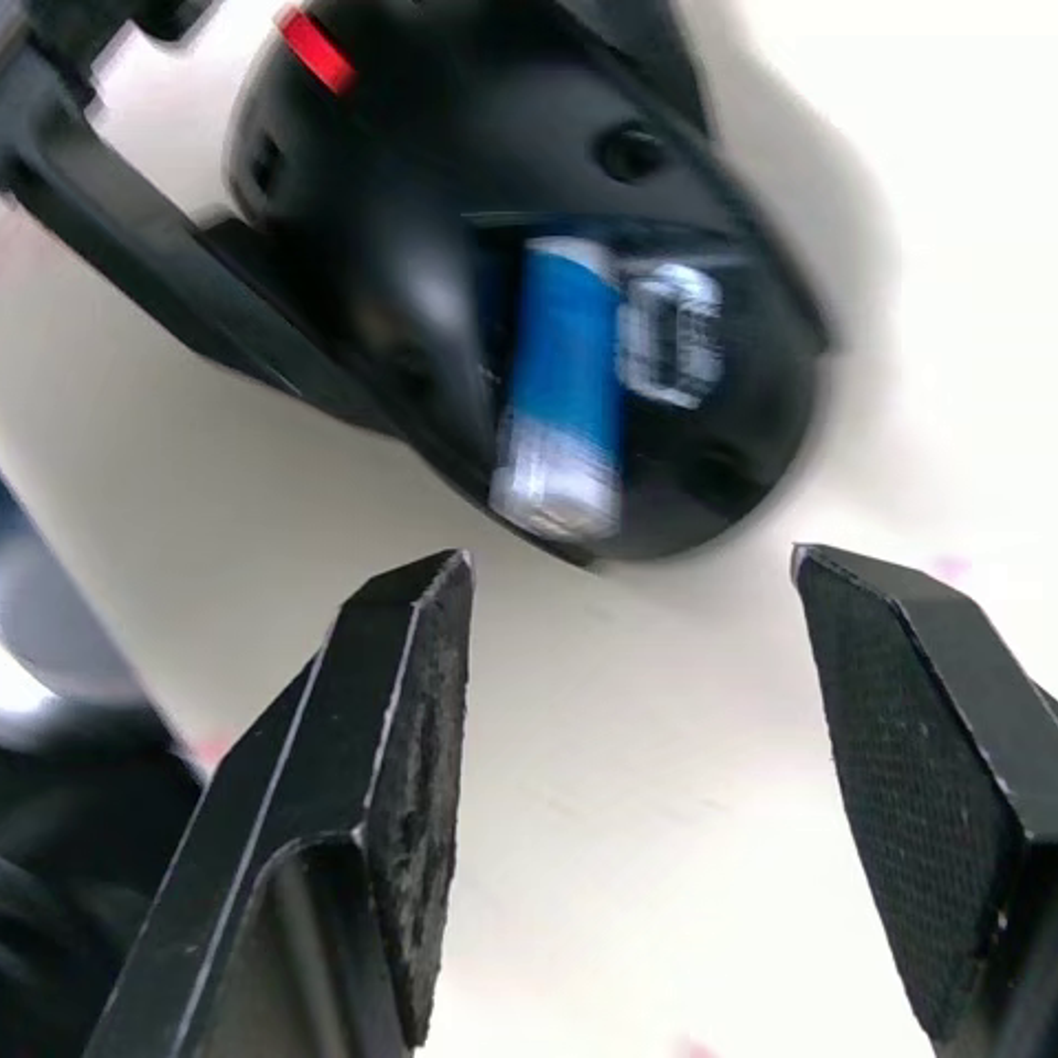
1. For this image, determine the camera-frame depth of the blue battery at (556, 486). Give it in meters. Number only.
0.115
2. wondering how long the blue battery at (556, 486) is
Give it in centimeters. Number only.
4.2
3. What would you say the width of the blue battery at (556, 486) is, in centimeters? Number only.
1.5
